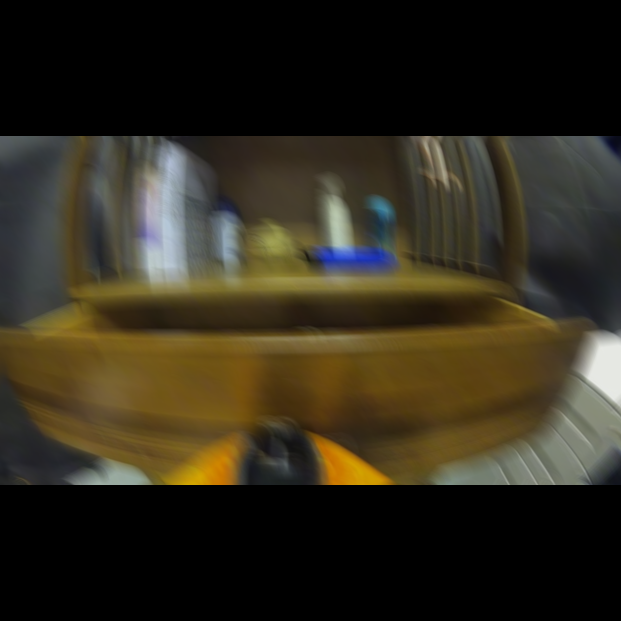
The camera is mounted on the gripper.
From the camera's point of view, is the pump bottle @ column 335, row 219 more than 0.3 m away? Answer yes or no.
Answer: Yes
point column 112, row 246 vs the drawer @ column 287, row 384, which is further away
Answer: point column 112, row 246
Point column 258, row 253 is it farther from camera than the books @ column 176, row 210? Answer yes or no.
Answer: Yes
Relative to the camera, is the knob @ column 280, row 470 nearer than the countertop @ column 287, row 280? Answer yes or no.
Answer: Yes
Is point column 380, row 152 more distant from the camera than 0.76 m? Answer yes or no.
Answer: No
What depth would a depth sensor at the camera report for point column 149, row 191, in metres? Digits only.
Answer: 0.367
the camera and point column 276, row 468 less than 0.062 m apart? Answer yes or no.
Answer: No
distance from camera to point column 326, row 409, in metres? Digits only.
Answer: 0.148
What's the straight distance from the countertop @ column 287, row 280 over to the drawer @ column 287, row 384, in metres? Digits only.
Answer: 0.162
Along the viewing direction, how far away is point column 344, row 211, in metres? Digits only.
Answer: 0.486
